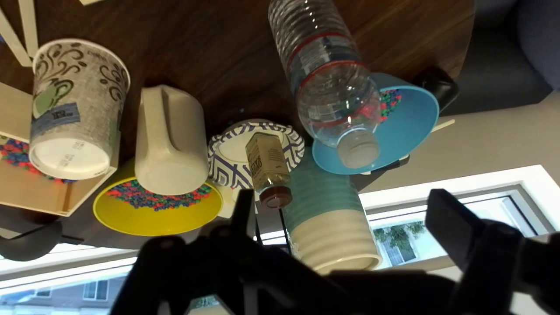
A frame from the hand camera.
[INFO] closest to lens, the cream mug at (170,140) or the bottle at (330,83): the bottle
[INFO] closest to lens, the surface at (405,206) or the spice jar at (269,168): the spice jar at (269,168)
[INFO] closest to lens, the yellow bowl at (157,214) or the surface at (234,105): the surface at (234,105)
[INFO] closest to lens, the surface at (39,191) or the surface at (495,26): the surface at (39,191)
